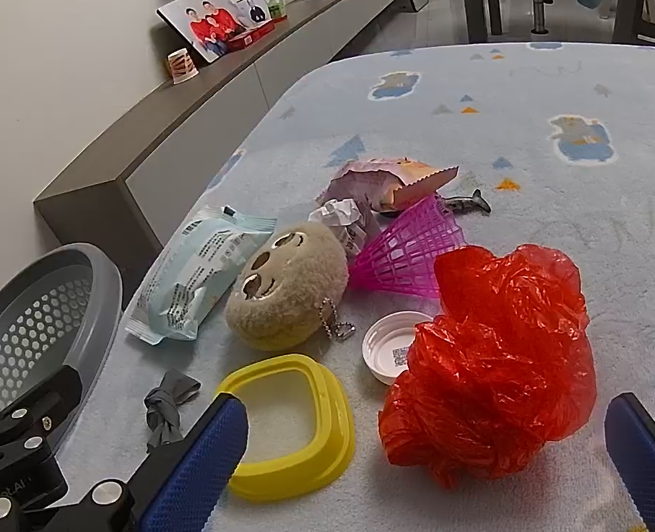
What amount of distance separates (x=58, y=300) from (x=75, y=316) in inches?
1.08

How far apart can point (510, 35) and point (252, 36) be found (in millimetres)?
1446

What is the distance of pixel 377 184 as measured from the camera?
0.258 meters

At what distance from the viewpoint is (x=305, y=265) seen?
22.3 centimetres

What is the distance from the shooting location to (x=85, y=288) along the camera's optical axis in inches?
16.38

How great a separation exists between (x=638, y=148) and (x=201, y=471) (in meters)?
0.370

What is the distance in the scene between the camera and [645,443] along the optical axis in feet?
0.239

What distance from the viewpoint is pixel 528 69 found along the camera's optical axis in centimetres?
44.2

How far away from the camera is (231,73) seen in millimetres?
980

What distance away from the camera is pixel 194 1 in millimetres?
1151

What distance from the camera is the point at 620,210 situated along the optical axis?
0.803 ft

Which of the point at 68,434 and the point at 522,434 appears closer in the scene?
the point at 522,434

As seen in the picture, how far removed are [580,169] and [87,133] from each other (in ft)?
3.458

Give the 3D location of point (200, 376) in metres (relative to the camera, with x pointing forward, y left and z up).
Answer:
(0.249, 0.077, -0.063)

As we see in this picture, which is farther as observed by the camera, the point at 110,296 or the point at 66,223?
the point at 66,223

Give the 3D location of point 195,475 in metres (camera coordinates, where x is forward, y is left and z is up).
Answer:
(0.086, 0.031, -0.044)

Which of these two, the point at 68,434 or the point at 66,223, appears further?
the point at 66,223

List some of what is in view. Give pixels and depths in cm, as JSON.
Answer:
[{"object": "white cap", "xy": [392, 348], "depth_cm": 22.2}, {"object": "crumpled red plastic bag", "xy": [493, 361], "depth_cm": 13.8}, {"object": "crumpled paper", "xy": [341, 216], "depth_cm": 26.4}]
